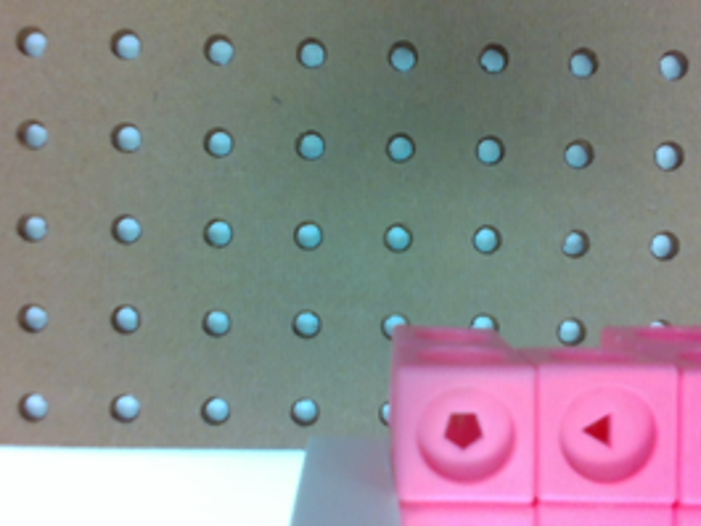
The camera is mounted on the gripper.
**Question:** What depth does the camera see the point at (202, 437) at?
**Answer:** 0.232 meters

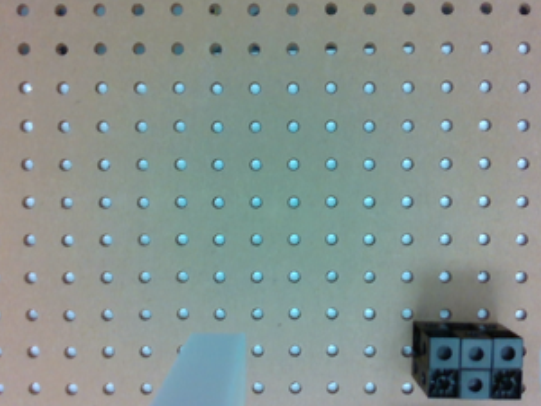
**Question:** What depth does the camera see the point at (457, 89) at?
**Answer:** 0.368 meters

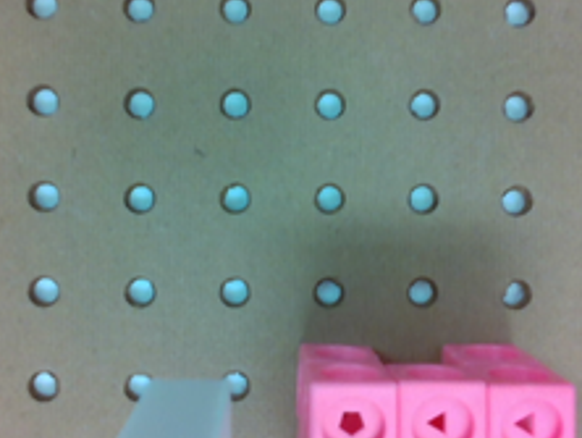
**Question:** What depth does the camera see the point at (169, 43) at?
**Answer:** 0.211 meters

